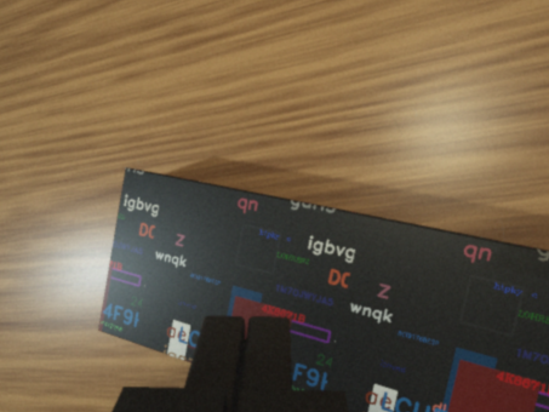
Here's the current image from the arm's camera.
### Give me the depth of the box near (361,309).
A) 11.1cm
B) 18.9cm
B) 18.9cm

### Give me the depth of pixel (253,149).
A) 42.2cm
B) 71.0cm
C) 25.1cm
C) 25.1cm

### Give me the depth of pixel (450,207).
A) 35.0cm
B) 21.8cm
B) 21.8cm

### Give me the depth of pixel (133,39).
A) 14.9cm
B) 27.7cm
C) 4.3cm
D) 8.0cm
B) 27.7cm

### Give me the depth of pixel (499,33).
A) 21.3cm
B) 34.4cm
A) 21.3cm

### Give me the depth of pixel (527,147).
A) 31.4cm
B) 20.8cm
B) 20.8cm

